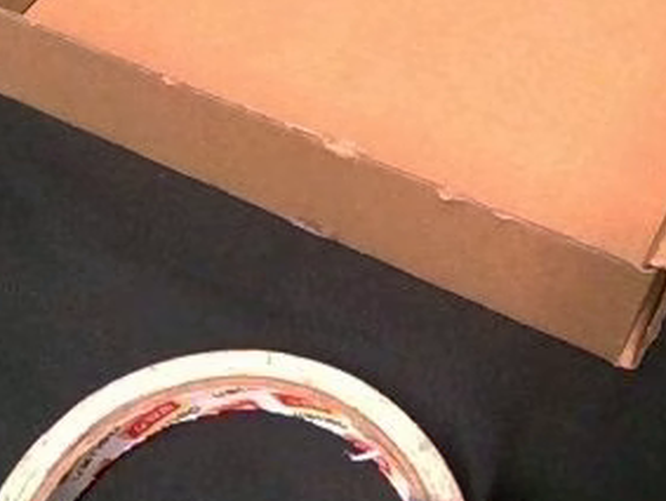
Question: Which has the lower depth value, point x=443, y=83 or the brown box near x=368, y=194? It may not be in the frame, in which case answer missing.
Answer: Of the brown box near x=368, y=194 and point x=443, y=83, the one nearer the lens is the brown box near x=368, y=194.

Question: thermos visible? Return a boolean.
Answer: false

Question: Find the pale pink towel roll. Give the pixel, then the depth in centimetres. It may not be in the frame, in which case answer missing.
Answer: missing

